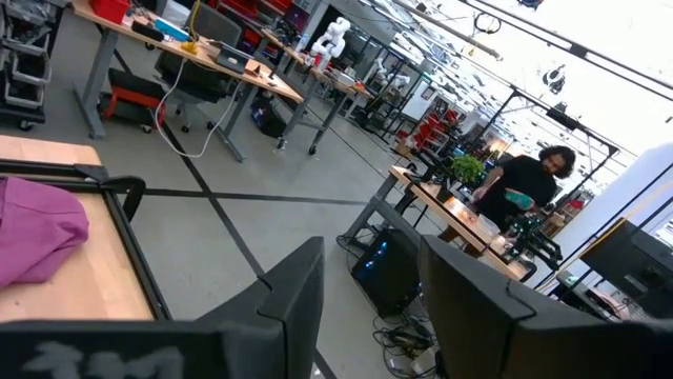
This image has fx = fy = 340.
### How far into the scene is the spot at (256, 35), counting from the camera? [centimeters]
About 463.8 cm

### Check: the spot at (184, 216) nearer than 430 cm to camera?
Yep

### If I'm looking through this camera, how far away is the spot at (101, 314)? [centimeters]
About 54.7 cm

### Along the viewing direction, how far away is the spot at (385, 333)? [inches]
About 92.3 in

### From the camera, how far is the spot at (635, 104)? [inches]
About 147.9 in

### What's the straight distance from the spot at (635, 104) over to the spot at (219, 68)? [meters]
About 4.393 m

